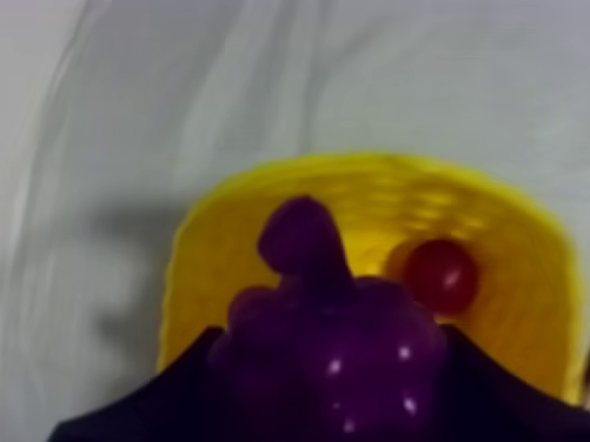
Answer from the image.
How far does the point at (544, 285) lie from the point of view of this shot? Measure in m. Approximately 0.199 m.
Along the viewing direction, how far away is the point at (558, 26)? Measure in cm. Approximately 32.9 cm.
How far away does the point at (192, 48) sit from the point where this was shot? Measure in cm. Approximately 38.4 cm.
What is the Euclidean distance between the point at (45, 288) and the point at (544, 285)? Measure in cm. Approximately 38.6 cm.
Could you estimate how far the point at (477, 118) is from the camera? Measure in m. Approximately 0.320 m.
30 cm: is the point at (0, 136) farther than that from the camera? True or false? True.
